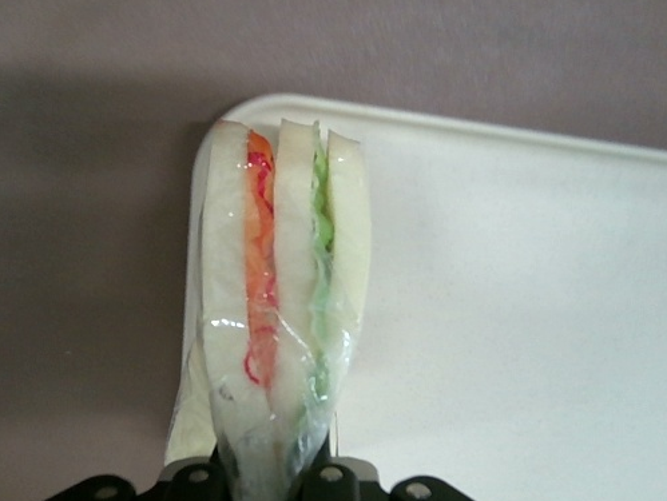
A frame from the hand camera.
What's the distance to the brown tabletop at [36, 209] from the camera position, in cm? I'd say 20.1 cm.
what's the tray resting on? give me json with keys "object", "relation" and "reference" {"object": "tray", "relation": "on", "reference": "brown surface"}
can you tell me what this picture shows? a wrapped sandwich with red-orange and green fillings is held by a dark gripper over the left side of a cream tray on a brownish surface.
From where this photo was taken, how far away is pixel [122, 140], in cm? It's roughly 19.8 cm from the lens.
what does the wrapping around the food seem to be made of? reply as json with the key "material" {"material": "clear plastic"}
How far is pixel [314, 314] from where the picture was taken, in cm? The camera is 13.2 cm from pixel [314, 314].
